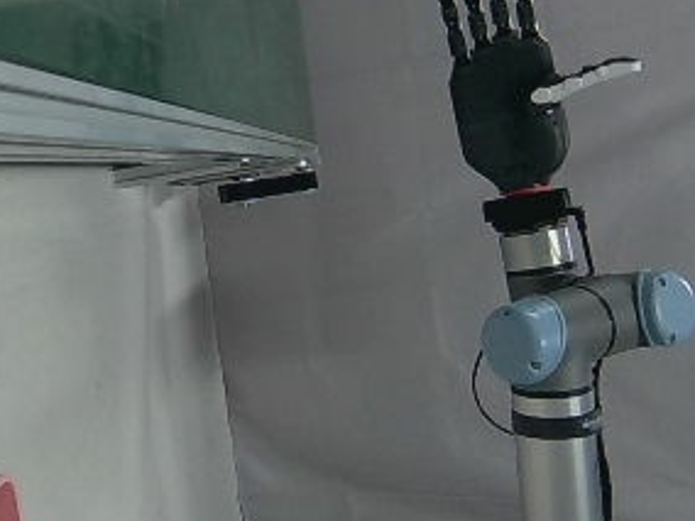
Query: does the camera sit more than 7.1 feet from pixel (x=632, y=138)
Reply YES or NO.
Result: NO
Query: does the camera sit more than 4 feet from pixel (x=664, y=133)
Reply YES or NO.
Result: YES
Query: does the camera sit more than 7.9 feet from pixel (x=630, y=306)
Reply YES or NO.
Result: NO
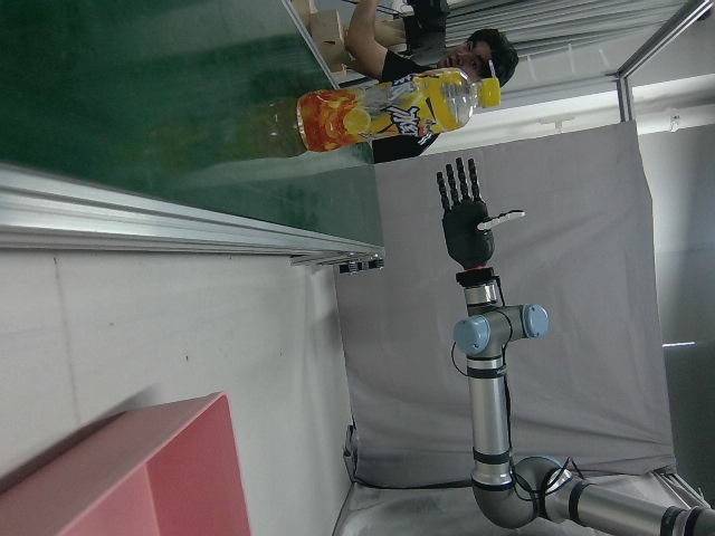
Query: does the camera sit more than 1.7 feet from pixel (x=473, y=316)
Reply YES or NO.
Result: YES
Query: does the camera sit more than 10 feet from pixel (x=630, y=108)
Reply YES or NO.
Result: NO
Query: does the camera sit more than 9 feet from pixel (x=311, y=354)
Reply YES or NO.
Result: NO
